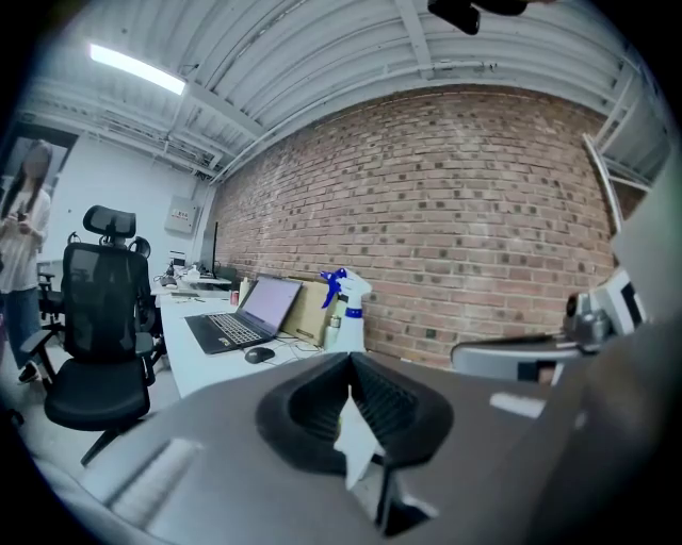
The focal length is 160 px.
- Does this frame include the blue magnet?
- no
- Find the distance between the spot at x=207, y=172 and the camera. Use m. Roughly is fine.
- It's about 2.11 m away.
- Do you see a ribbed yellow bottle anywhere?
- no
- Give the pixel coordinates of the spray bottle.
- x=351, y=306
